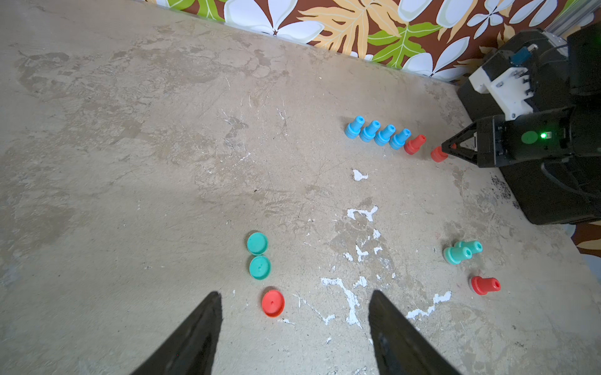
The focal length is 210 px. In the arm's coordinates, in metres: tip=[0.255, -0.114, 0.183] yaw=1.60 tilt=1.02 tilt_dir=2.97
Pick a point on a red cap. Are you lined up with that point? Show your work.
Red cap: pixel (273, 302)
Spot straight below the gripper: (250, 309)
Error right in the picture ~ 0.024 m
Error up in the picture ~ 0.007 m
Picture right, in the arm's axes = (cos(yaw), sin(yaw)) = (cos(1.60), sin(1.60)) = (-0.029, 1.000)
Picture up, in the arm's axes = (-sin(yaw), cos(yaw)) = (-1.000, -0.029)
Move = error right * picture right + error up * picture up = 0.024 * (-0.029, 1.000) + 0.007 * (-1.000, -0.029) = (-0.008, 0.024) m
New position = tip + move = (0.255, -0.114) + (-0.008, 0.024) = (0.247, -0.090) m
Distance to move = sqrt((-0.008)**2 + 0.024**2) = 0.025 m
Lined up (within 0.02 m)? 0.025 >= 0.02, so no
